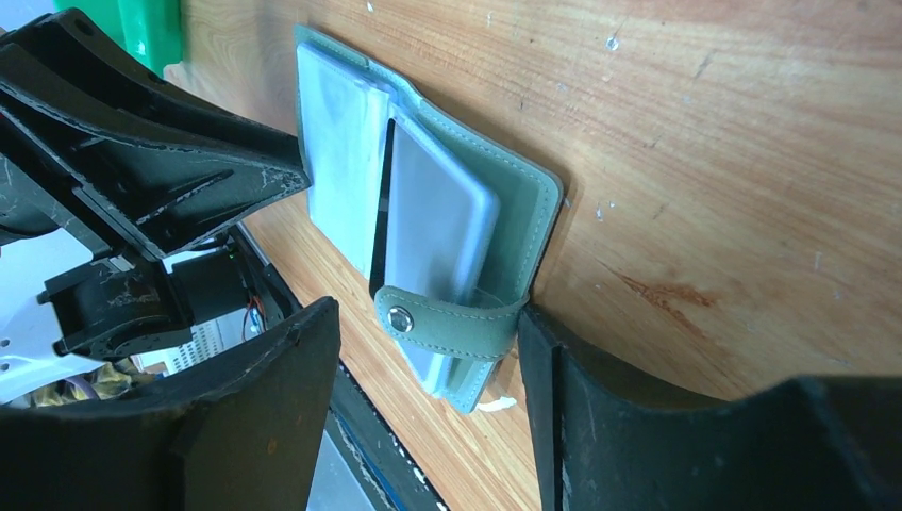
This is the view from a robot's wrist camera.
### How far left or right should I steer the arm to line up with the card holder near [465, 332]?
right 12 mm

